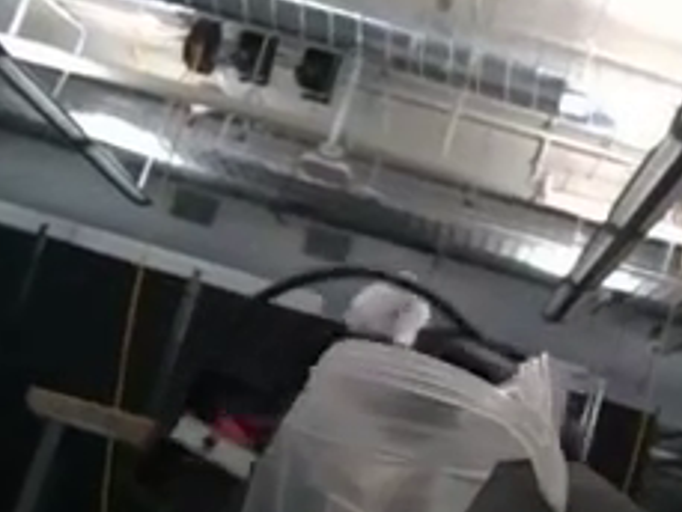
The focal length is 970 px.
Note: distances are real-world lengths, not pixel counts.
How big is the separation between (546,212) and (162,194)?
80.65 inches

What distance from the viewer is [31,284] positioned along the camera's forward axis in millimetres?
4942

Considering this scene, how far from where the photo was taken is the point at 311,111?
4.779 meters

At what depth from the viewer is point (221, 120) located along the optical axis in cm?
520.7

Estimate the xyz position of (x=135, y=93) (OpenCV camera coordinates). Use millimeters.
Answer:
(-1010, -805, 5124)

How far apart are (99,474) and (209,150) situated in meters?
1.940

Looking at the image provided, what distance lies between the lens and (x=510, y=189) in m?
4.621

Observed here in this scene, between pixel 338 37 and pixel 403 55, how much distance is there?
0.964 ft

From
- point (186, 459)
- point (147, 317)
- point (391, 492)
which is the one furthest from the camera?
point (147, 317)

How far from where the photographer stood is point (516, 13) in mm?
3842

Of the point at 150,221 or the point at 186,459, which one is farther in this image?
the point at 150,221

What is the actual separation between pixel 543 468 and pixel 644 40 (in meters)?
3.832

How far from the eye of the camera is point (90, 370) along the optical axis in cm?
477.4

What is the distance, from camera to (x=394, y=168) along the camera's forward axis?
4870 mm

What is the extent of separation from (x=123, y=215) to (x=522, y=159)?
2112mm

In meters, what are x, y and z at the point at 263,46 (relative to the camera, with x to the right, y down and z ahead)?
(-0.346, -0.986, 4.762)

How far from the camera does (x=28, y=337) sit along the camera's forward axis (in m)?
4.850

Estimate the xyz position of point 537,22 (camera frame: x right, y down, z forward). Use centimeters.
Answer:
(78.8, -92.4, 384.4)

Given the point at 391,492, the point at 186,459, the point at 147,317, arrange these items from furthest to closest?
1. the point at 147,317
2. the point at 186,459
3. the point at 391,492

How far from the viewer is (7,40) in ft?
16.354

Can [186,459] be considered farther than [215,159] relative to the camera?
No

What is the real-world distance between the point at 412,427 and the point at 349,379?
12mm

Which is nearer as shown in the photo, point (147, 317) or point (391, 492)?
point (391, 492)
